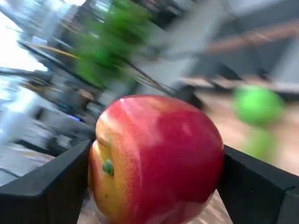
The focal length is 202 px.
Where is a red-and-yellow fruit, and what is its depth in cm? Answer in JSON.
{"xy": [157, 158], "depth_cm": 7.2}
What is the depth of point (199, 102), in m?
0.599
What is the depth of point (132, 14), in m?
0.451
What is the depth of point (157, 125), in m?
0.078
